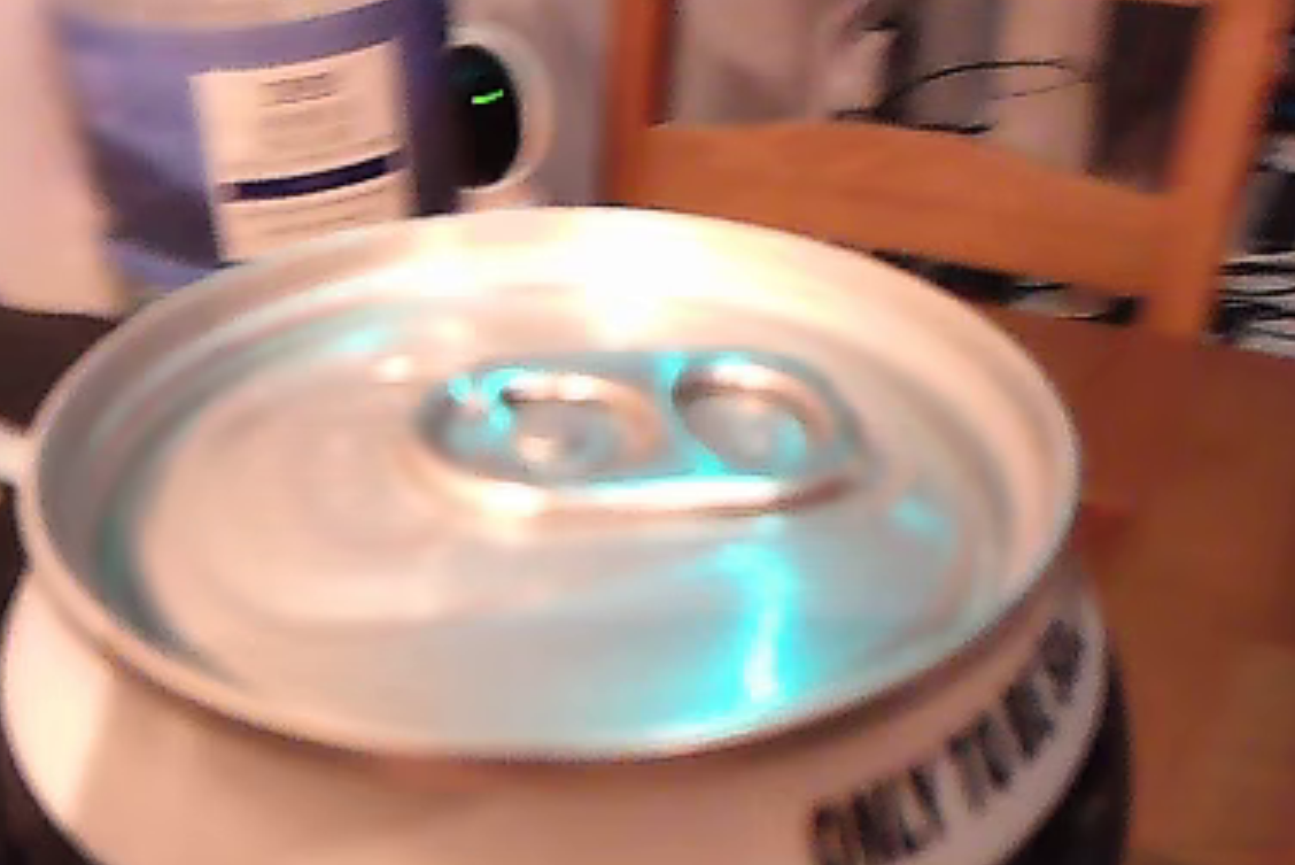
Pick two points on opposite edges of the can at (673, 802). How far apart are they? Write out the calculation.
Physical size ~ 5.6 cm
Opposite edges: (1, 802), (1124, 802)
Apparent size = 1124 - 1 = 1123 px
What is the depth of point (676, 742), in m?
0.063
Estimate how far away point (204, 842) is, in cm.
6.4
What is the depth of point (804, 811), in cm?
6.5
